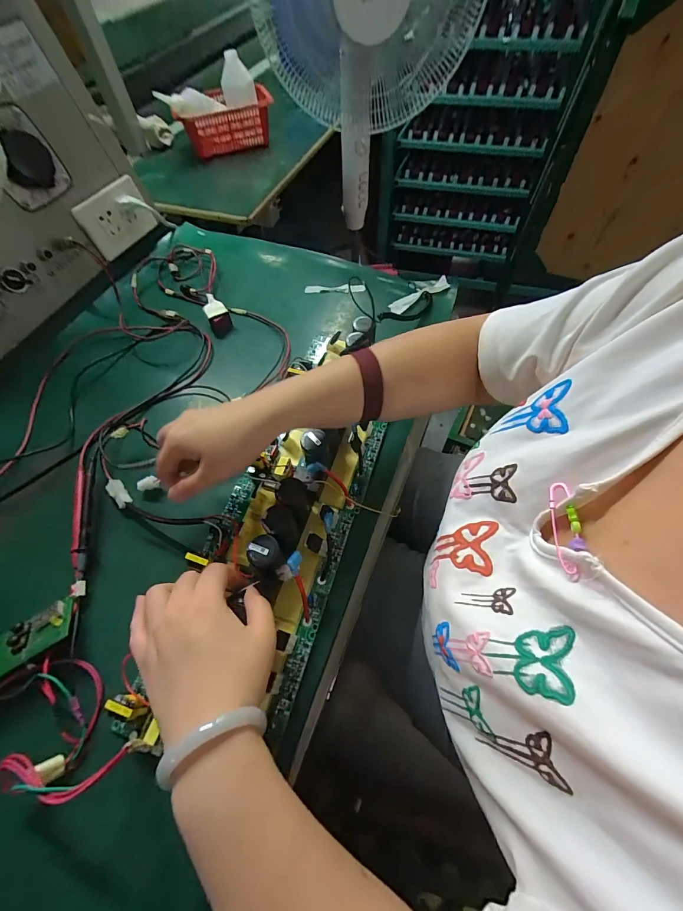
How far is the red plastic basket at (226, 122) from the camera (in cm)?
73.5
